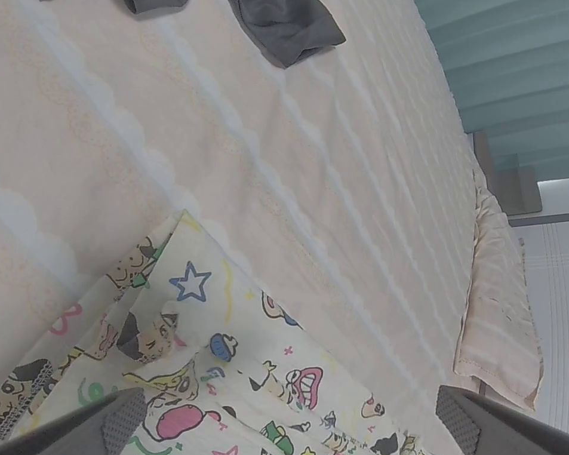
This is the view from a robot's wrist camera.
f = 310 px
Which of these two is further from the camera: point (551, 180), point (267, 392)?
point (551, 180)
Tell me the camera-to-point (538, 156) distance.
51.7 inches
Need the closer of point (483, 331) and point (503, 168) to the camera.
point (483, 331)
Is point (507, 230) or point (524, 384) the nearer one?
point (524, 384)
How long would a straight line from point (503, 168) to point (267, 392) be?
71.4 inches
